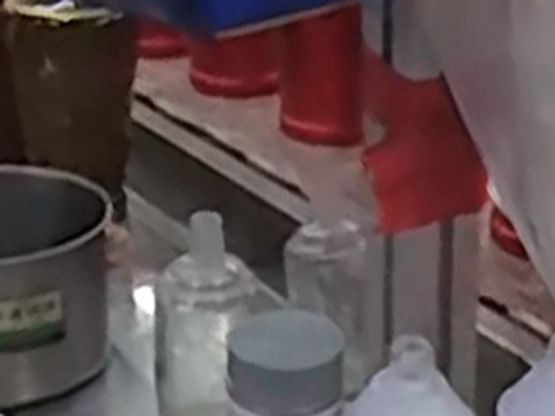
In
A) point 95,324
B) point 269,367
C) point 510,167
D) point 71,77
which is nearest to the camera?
point 510,167

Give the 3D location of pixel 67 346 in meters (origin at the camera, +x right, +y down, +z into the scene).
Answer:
(-0.114, 0.075, 0.748)

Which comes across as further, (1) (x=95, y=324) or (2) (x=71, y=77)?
(2) (x=71, y=77)

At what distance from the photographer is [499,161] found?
21.61 inches

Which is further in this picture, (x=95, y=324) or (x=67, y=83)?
(x=67, y=83)

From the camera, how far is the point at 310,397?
0.59 metres

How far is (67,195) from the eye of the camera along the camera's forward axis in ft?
2.68

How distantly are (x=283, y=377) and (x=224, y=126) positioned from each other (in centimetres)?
54.7

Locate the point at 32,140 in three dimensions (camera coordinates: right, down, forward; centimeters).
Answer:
(-16.4, -4.5, 93.0)

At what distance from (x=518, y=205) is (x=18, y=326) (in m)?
0.30

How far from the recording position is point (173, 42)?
1.20m

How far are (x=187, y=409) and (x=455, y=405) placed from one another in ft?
0.63

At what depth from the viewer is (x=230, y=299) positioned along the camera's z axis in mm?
686

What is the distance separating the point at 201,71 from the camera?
1204 mm

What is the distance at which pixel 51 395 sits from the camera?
0.75m

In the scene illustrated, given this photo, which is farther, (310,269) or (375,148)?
(310,269)

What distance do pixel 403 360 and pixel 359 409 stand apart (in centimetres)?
3.1

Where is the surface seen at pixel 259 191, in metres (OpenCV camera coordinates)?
(-0.012, -0.011, 0.912)

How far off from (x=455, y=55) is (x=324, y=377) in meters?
0.15

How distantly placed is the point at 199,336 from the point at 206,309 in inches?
0.62

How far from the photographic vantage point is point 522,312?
0.77 m

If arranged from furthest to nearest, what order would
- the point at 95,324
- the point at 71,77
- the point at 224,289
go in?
the point at 71,77, the point at 95,324, the point at 224,289

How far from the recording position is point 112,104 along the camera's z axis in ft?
3.04
